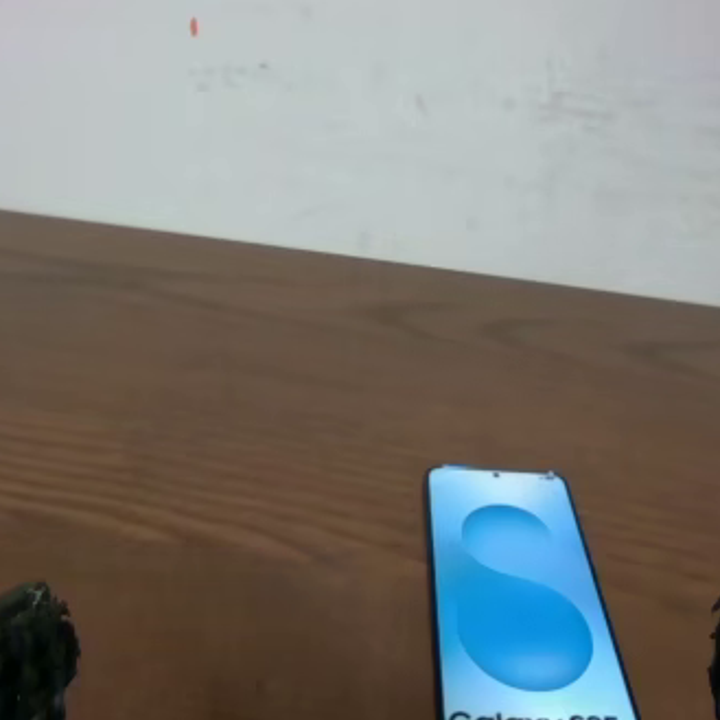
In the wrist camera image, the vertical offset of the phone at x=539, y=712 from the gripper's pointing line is 0.150 metres down.
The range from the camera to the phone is 0.258 metres.
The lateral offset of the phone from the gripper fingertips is 0.051 metres right.
